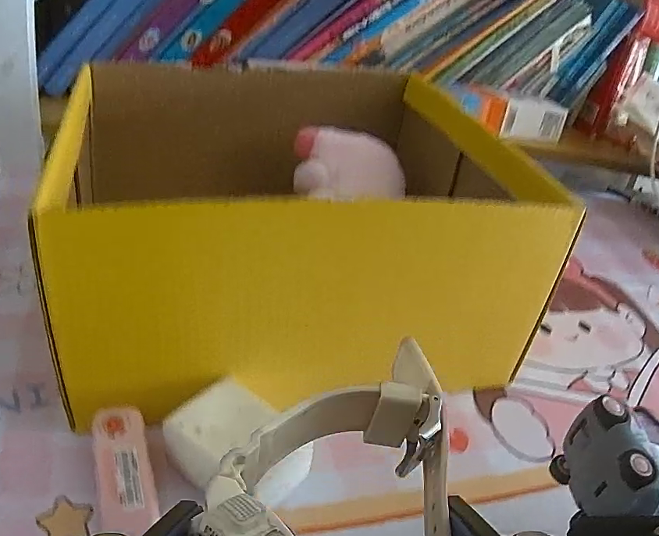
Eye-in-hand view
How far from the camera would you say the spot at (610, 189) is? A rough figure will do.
The spot at (610, 189) sits 25 inches from the camera.
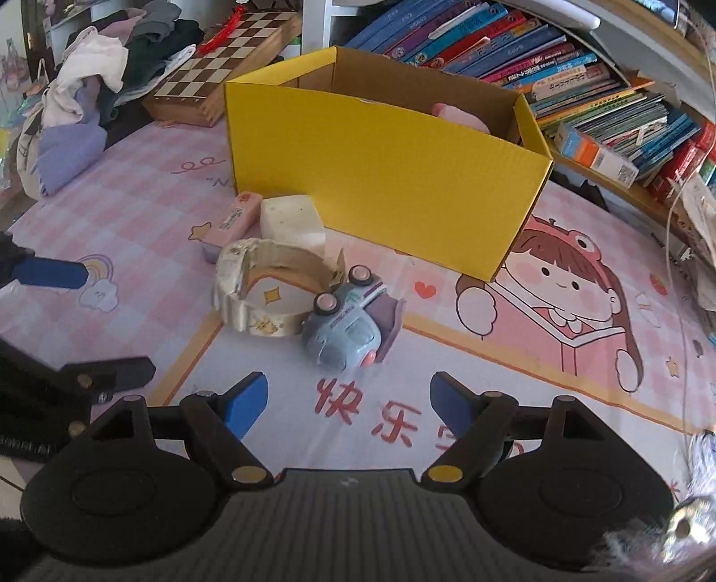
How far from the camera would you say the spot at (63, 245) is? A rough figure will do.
The spot at (63, 245) sits 10 inches from the camera.
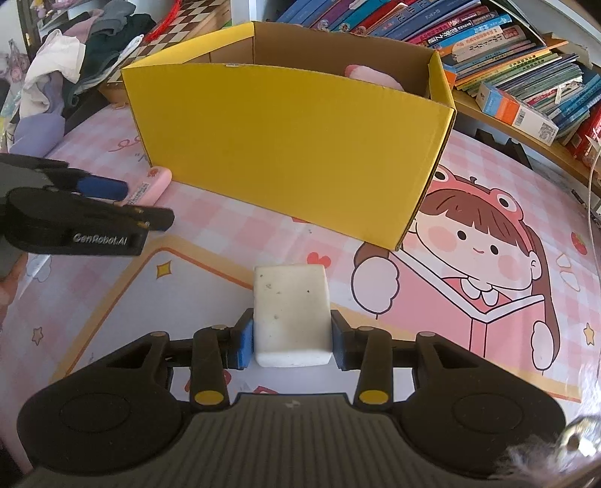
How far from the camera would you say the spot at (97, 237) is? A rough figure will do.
The spot at (97, 237) sits 5 inches from the camera.
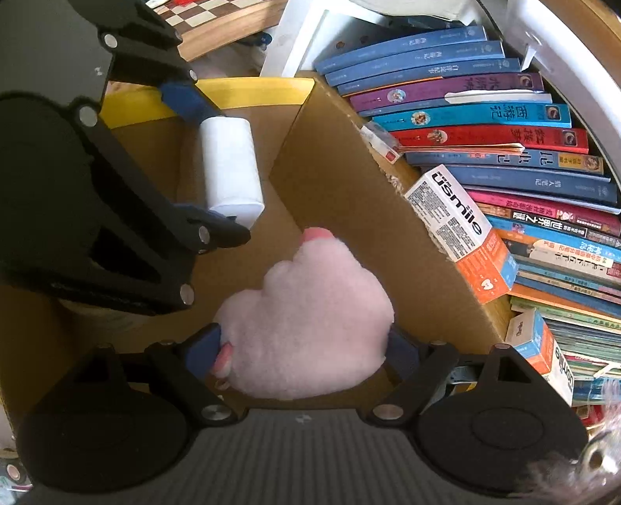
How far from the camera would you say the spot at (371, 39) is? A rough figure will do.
The spot at (371, 39) sits 12 inches from the camera.
